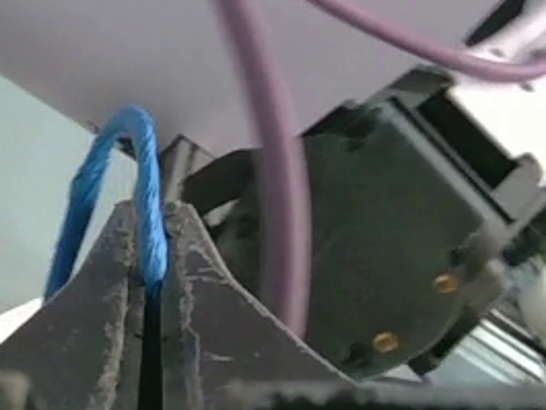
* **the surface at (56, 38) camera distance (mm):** 851
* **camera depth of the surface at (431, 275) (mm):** 213
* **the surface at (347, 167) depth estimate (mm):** 218
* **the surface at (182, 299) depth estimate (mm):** 100
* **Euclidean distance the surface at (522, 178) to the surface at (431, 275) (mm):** 128
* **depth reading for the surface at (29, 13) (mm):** 835
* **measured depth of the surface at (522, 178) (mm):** 328
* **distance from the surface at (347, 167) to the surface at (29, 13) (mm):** 691
